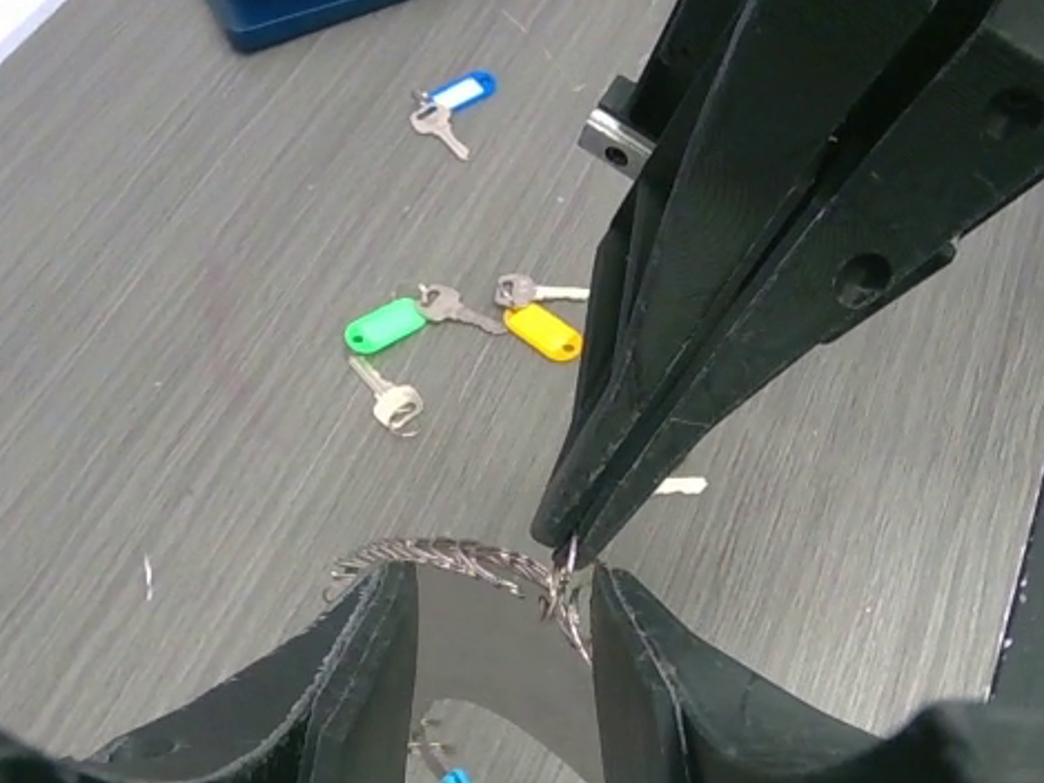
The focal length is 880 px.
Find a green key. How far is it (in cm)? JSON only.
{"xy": [397, 319], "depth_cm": 47.2}
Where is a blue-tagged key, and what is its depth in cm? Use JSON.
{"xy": [470, 90], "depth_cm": 55.4}
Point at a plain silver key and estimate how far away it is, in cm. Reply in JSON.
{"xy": [441, 303], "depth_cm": 48.0}
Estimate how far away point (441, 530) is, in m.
0.422
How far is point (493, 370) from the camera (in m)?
0.462
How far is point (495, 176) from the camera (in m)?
0.523
